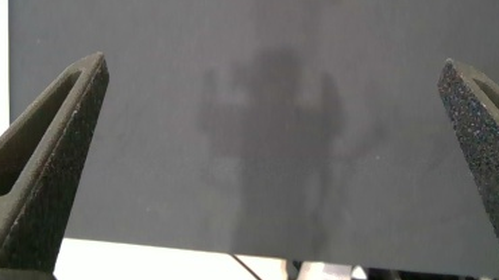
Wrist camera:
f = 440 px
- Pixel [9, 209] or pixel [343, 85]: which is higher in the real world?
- pixel [9, 209]
